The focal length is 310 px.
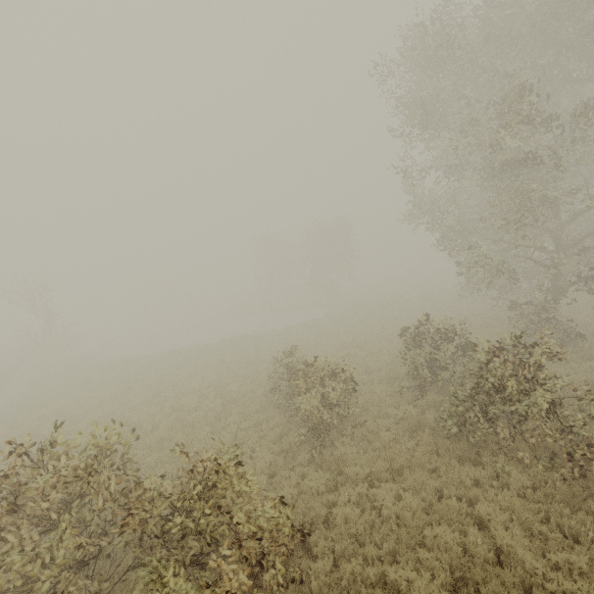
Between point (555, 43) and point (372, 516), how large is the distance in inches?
696

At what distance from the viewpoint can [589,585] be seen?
4.71 meters

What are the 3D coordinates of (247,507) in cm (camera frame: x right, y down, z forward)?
(-78, 331, 500)

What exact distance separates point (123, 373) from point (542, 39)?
28.1 m

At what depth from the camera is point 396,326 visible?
73.3 ft

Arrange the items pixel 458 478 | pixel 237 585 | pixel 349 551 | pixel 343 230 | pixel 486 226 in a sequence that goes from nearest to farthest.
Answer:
pixel 237 585, pixel 349 551, pixel 458 478, pixel 486 226, pixel 343 230

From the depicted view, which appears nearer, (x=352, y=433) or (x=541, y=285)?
(x=352, y=433)

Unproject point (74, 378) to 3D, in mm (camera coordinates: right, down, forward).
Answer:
(-15251, 5620, 21681)

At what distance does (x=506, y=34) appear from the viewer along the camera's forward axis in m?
12.2

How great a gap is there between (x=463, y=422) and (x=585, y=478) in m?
2.54

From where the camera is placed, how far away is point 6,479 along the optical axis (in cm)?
499

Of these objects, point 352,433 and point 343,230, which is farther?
point 343,230

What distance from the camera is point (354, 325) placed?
25249 millimetres

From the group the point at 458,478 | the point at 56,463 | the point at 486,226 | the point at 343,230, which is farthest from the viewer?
the point at 343,230

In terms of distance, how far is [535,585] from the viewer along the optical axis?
496 cm

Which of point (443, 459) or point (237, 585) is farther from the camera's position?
point (443, 459)

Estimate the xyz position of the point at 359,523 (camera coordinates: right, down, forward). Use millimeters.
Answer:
(1228, 4463, 6257)

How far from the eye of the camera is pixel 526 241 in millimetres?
13600

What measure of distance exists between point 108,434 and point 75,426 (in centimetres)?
965

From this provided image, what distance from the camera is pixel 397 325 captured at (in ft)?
71.1
